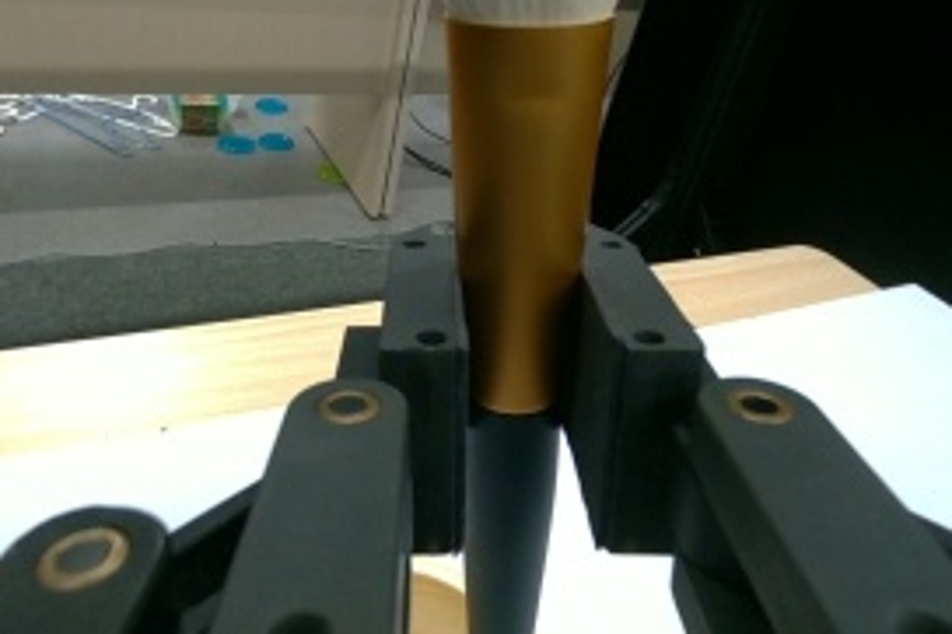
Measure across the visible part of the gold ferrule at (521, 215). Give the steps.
Real size ≈ 1.5 cm
Opposite edges: (456, 215), (586, 215)
Size in the image = 586 - 456 = 130 px
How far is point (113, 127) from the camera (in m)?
2.124
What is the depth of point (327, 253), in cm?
177.8
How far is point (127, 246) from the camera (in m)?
1.659
